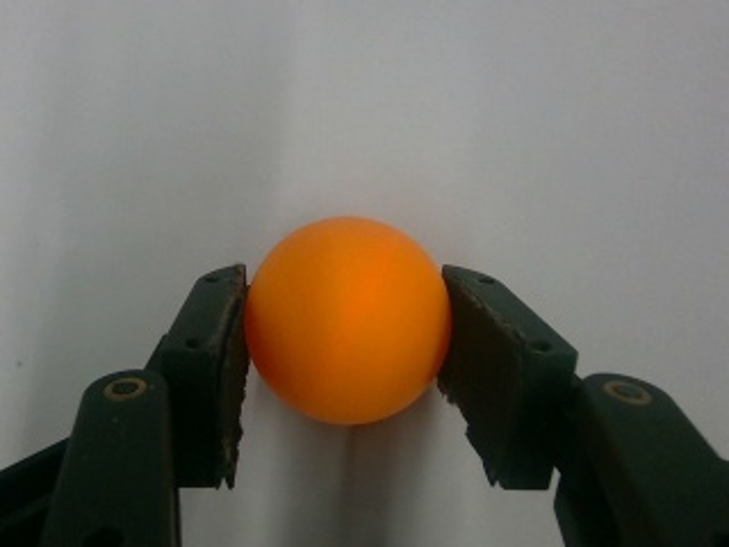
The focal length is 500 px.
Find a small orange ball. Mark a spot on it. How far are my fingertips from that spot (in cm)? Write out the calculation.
Where the fingertips would meet: at (342, 306), depth: about 11.4 cm
Small orange ball: at (347, 317), depth: about 7.2 cm
Forward = object depth - fingertip depth = 7.2 - 11.4 = -4.2 cm
Right of the fingertips: about -0.3 cm
Down from the fingertips: about -0.1 cm
Straight-line distance = sqrt(forward^2 + right^2 + down^2) = sqrt((-4.2)^2 + (-0.3)^2 + (-0.1)^2) = 4.2 cm
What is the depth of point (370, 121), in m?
0.126
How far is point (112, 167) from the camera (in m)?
0.131
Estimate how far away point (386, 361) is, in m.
0.073
